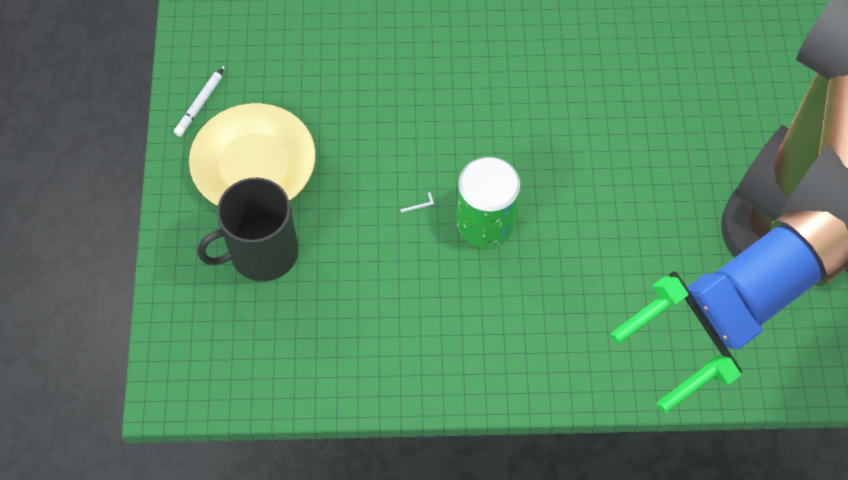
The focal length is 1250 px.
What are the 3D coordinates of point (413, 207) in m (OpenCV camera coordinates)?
(-0.014, -0.042, 1.611)

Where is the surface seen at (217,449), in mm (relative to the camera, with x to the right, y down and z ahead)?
(-378, 384, 2295)

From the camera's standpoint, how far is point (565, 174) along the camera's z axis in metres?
1.638

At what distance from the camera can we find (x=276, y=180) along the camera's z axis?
1.629 metres

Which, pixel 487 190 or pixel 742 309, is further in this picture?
pixel 487 190

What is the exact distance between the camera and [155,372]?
4.979 ft

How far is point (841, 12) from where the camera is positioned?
117.7 cm

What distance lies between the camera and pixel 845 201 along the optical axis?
1.183 m

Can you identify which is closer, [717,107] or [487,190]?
[487,190]

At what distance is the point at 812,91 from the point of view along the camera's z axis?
129.6 cm

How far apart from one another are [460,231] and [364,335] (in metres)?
0.182

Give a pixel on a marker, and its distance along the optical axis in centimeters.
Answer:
(198,102), 167.2 centimeters

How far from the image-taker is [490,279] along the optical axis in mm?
1572

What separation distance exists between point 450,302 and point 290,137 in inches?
12.28

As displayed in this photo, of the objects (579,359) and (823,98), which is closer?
(823,98)

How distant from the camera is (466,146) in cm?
165.6

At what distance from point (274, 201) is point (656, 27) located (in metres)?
0.596

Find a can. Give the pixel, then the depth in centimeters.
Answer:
[487,201], 149.6 centimeters

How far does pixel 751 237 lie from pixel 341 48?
605 millimetres
